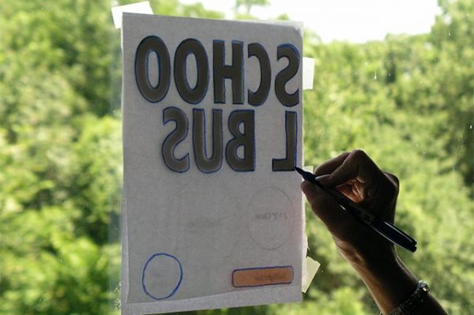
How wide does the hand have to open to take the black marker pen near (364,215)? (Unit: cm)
1.0 centimeters.
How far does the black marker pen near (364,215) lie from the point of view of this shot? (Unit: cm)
71.1 centimeters.
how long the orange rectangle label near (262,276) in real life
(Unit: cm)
5.7 centimeters.
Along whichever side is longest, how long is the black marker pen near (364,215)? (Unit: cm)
13.2 centimeters.
